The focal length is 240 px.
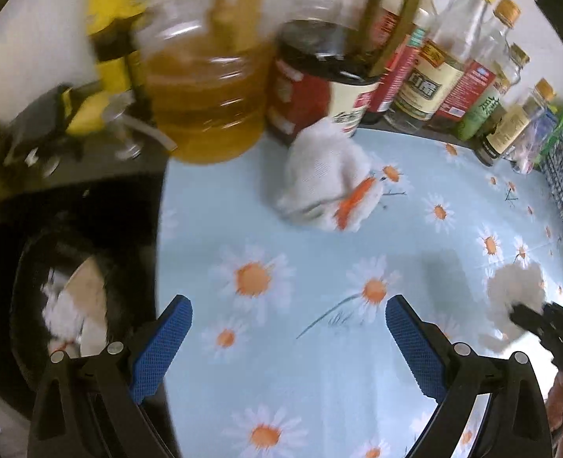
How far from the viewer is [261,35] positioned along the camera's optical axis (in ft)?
0.427

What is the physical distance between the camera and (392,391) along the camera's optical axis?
0.164 meters

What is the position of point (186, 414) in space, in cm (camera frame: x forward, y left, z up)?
(14.0, 7.7, -14.7)

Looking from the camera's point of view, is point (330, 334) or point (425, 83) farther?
point (425, 83)

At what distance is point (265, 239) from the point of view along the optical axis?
0.667ft

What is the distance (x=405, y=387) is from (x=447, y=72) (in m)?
0.321

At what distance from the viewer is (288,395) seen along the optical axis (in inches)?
6.21

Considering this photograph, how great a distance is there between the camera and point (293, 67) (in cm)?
16.0

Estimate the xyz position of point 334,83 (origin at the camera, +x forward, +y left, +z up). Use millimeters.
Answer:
(158, -39, 112)

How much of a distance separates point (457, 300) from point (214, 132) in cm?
29.3

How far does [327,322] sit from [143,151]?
249 millimetres

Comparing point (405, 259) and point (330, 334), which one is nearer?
point (330, 334)

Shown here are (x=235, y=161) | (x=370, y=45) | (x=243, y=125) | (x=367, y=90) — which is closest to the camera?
(x=370, y=45)

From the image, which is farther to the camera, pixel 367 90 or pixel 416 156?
pixel 416 156

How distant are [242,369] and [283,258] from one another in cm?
9.7

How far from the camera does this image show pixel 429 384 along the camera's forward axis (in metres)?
0.060

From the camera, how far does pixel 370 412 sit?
6.11 inches

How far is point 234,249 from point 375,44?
199 millimetres

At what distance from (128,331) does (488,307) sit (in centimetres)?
42.6

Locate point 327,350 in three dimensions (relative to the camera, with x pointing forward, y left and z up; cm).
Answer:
(17.5, -3.7, -9.8)

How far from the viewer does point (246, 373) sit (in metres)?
0.162

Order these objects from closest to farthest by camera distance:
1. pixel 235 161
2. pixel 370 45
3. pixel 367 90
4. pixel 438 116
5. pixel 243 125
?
1. pixel 370 45
2. pixel 367 90
3. pixel 243 125
4. pixel 235 161
5. pixel 438 116

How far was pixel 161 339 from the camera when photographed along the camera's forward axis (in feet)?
0.254
